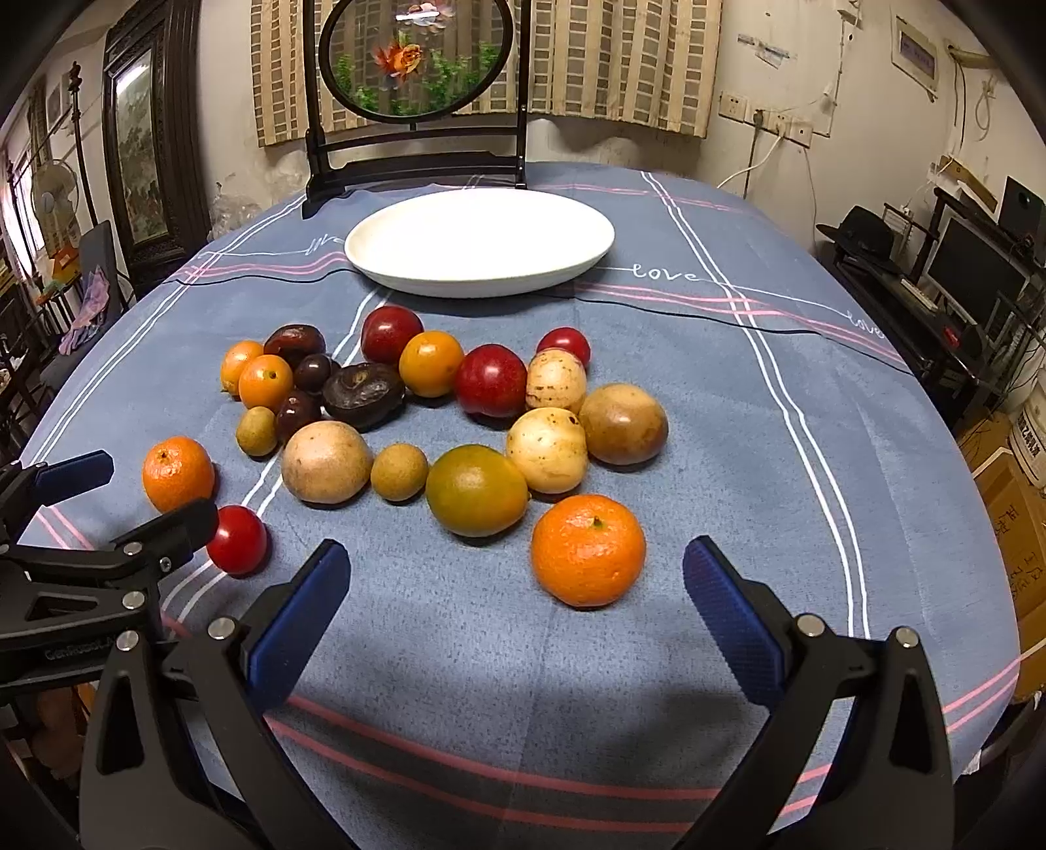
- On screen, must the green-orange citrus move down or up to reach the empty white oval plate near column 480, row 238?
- up
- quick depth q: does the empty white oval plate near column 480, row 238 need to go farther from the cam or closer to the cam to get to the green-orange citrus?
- closer
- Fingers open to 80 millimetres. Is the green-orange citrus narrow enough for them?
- yes
